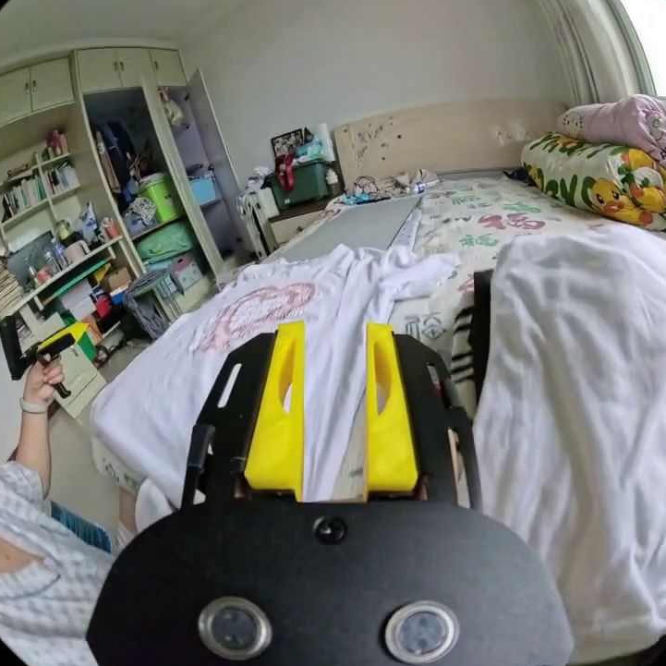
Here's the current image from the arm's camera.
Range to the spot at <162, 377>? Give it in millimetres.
503 mm
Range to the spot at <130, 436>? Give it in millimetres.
363 mm
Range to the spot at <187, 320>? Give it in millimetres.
742 mm
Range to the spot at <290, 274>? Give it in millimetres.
772 mm
